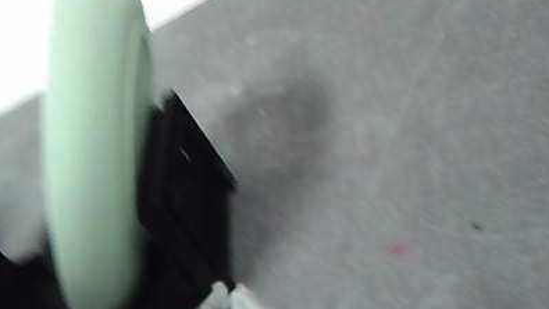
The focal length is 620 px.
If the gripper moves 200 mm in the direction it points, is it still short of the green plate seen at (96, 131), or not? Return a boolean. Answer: false
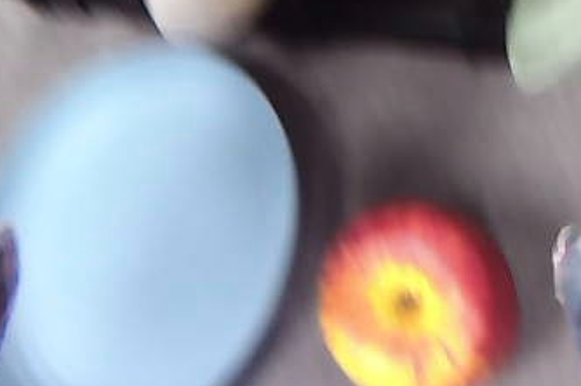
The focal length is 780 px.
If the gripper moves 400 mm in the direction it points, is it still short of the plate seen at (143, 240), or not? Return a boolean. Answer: false
